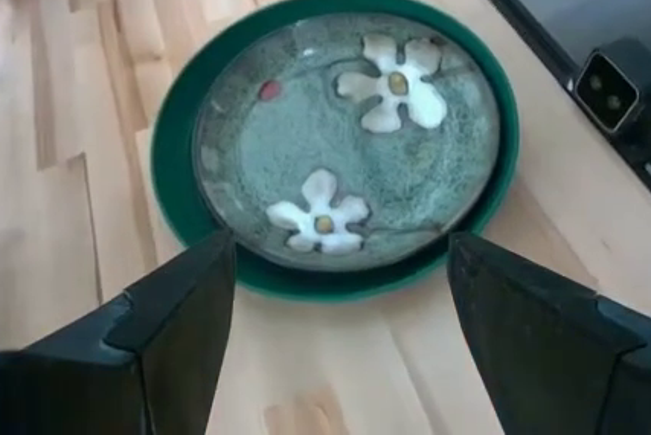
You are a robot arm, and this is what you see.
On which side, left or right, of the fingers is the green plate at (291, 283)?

That's left.

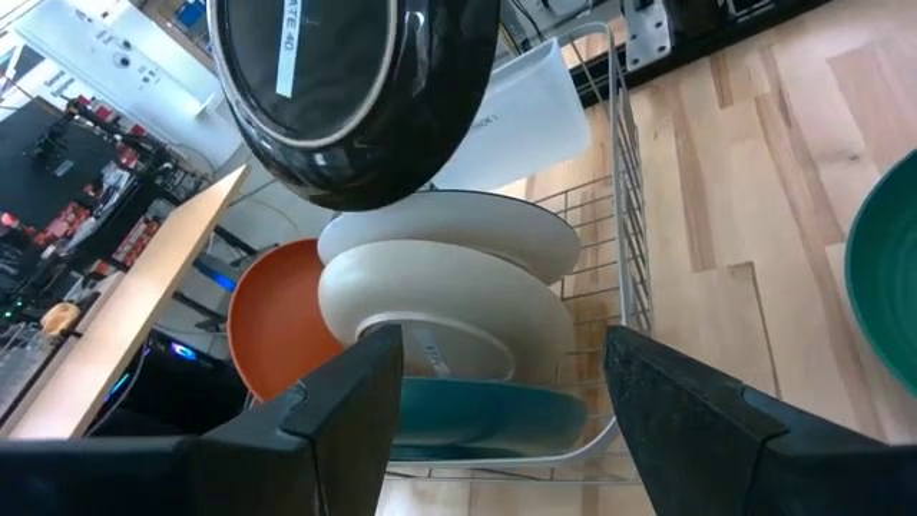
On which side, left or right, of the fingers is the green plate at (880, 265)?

That's right.

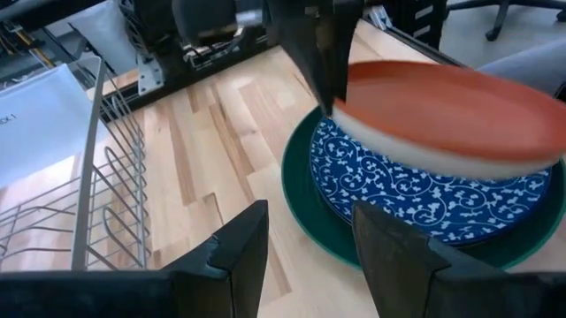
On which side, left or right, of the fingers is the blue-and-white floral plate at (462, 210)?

That's right.

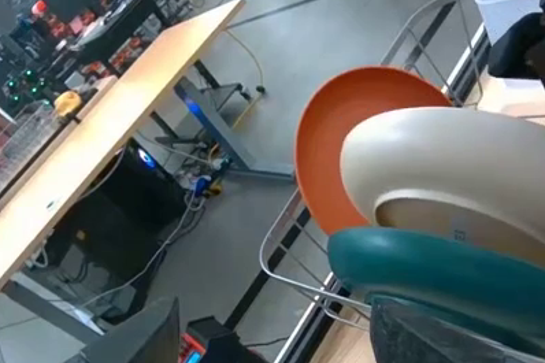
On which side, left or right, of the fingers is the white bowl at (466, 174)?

That's right.

